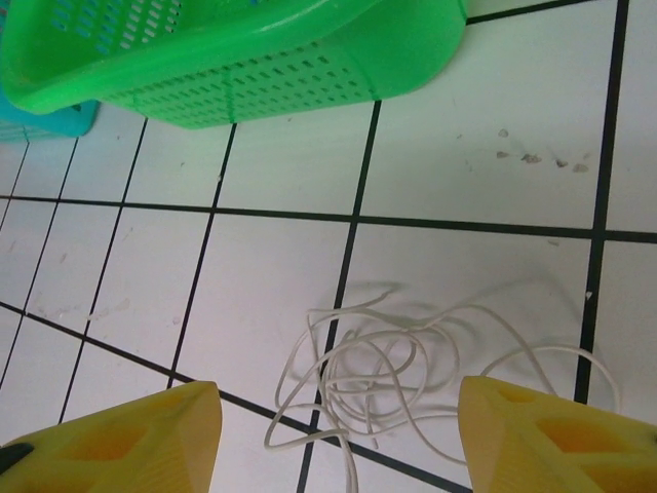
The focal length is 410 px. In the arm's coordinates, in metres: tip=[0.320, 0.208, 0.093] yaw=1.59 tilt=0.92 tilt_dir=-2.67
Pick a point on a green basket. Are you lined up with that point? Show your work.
Green basket: at (192, 64)
Spot straight below the gripper: (438, 395)
Offset right in the picture: about -0.042 m
Offset up in the picture: about 0.104 m
Picture right, in the arm's axes = (cos(yaw), sin(yaw)) = (cos(1.59), sin(1.59)) = (-0.019, 1.000)
Picture up, in the arm's axes = (-sin(yaw), cos(yaw)) = (-1.000, -0.019)
Move = offset right * picture right + offset up * picture up = -0.042 * (-0.019, 1.000) + 0.104 * (-1.000, -0.019) = (-0.103, -0.044) m
Goal = tip + move = (0.320, 0.208) + (-0.103, -0.044) = (0.217, 0.164) m
Distance to move = sqrt((-0.103)^2 + (-0.044)^2) = 0.112 m
Lined up (within 0.02 m)? 0.112 >= 0.02, so no
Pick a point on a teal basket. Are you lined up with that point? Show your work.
Teal basket: at (69, 122)
Spot straight below the gripper: (438, 395)
Offset right in the picture: about -0.278 m
Offset up in the picture: about 0.214 m
Picture right, in the arm's axes = (cos(yaw), sin(yaw)) = (cos(1.59), sin(1.59)) = (-0.019, 1.000)
Picture up, in the arm's axes = (-sin(yaw), cos(yaw)) = (-1.000, -0.019)
Move = offset right * picture right + offset up * picture up = -0.278 * (-0.019, 1.000) + 0.214 * (-1.000, -0.019) = (-0.209, -0.282) m
Goal = tip + move = (0.320, 0.208) + (-0.209, -0.282) = (0.111, -0.074) m
Distance to move = sqrt((-0.209)^2 + (-0.282)^2) = 0.351 m
Lined up (within 0.02 m)? 0.351 >= 0.02, so no
